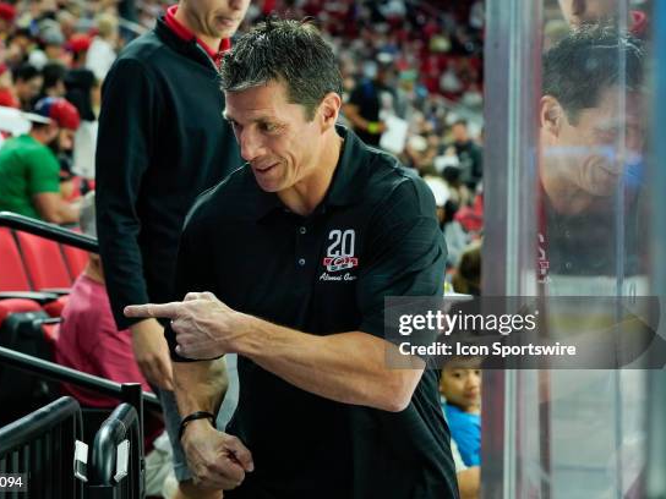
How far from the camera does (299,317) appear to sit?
2.07m

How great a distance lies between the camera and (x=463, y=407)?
11.7ft

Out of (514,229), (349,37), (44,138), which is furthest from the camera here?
(349,37)

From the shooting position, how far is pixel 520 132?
176 cm

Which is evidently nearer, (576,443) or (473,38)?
(576,443)

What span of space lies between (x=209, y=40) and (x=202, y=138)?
10.8 inches

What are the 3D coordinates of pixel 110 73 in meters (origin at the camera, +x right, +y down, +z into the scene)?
(-0.53, -0.42, 2.76)

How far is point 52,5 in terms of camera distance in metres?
12.1

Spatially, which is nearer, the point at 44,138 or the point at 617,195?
the point at 617,195

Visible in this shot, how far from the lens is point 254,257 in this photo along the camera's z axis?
2131 millimetres

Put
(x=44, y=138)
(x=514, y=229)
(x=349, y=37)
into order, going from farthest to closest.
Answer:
1. (x=349, y=37)
2. (x=44, y=138)
3. (x=514, y=229)

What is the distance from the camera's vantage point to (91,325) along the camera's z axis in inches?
156

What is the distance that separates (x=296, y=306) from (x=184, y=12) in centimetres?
107

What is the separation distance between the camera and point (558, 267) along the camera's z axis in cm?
170

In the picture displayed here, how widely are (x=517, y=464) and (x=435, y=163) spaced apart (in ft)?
38.8

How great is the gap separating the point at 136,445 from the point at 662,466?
170 cm

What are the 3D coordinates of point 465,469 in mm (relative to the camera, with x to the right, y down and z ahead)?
(381, 630, 3336)

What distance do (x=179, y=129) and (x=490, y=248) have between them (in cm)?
118

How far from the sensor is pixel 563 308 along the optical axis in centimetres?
167

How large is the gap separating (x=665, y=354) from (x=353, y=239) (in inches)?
38.7

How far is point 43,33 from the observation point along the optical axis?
10597 mm

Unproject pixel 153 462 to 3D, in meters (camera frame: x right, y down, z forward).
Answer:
(-0.62, 0.74, 4.02)
